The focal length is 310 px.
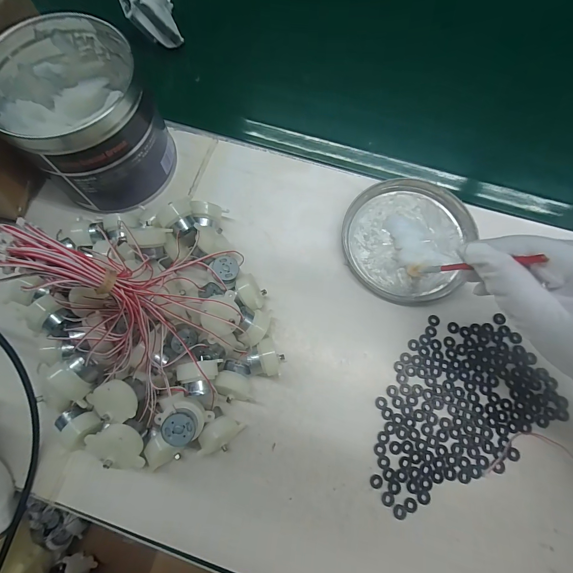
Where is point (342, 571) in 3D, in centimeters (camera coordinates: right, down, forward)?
(4.3, 22.0, 22.5)

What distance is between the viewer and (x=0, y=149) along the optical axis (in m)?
0.279

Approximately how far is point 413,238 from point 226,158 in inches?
8.55

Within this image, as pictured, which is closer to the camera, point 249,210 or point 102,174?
point 102,174

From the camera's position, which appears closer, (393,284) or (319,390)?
(319,390)

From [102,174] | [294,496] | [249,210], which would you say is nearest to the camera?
[294,496]

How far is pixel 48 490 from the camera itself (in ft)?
0.792

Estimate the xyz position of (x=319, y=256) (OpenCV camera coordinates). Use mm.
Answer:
(34, -29, 316)

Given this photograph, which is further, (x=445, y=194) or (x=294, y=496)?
(x=445, y=194)

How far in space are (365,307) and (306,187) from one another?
0.471 feet

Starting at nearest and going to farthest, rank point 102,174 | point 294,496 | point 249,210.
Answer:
point 294,496, point 102,174, point 249,210

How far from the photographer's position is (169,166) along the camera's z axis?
33.4 cm

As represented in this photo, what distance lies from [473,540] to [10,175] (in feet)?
1.700

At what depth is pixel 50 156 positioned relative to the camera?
0.251 meters

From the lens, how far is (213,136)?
0.360 m

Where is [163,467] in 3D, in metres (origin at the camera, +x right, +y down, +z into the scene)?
(-0.104, 0.154, 0.248)

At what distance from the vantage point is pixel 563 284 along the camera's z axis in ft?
0.628

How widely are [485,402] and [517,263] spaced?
0.139m

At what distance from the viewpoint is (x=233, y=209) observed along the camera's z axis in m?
0.325

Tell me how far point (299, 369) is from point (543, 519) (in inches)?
9.00

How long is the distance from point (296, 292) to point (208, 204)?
0.123 metres

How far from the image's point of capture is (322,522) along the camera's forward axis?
0.238 meters

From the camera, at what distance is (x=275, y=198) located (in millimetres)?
335
